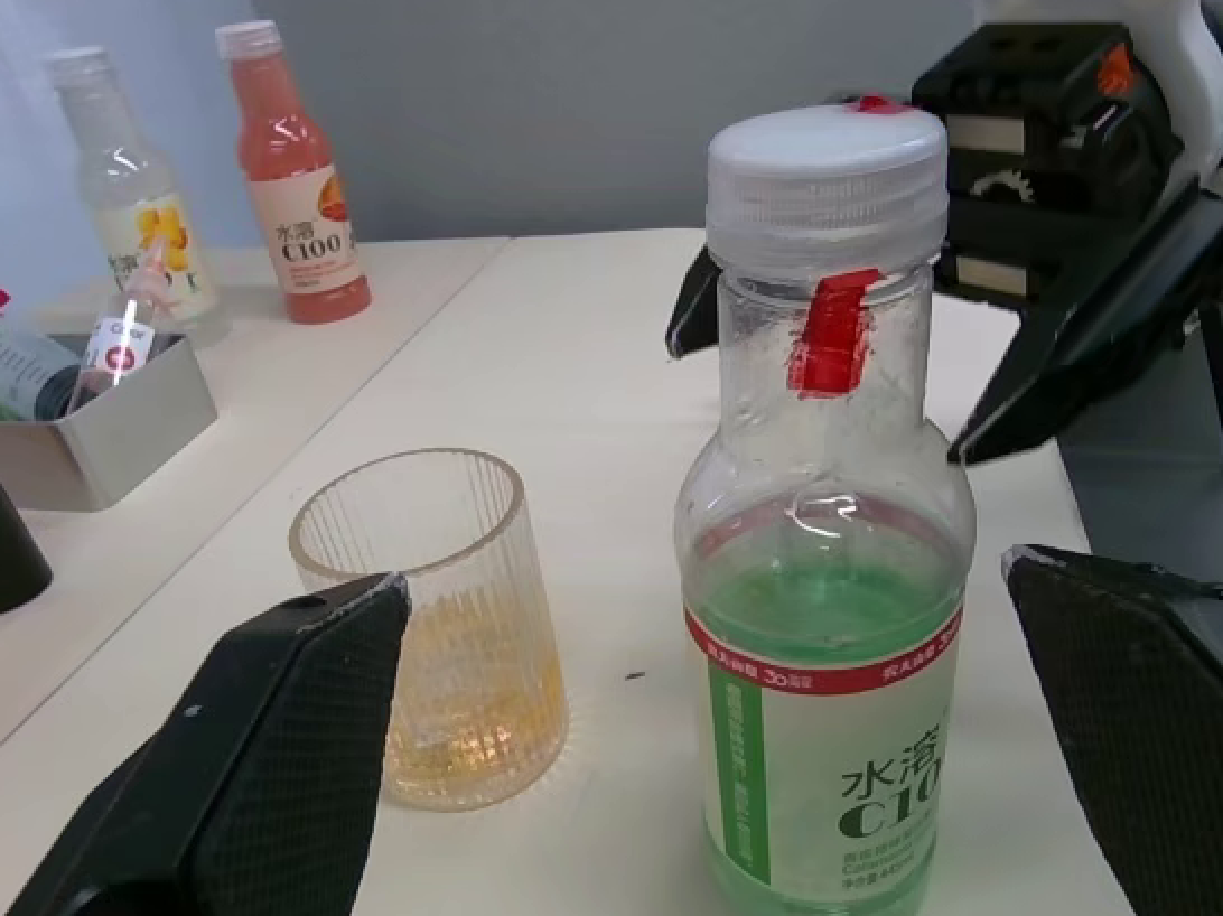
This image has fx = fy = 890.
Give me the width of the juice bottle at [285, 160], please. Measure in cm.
6.0
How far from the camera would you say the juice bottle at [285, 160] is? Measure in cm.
59.4
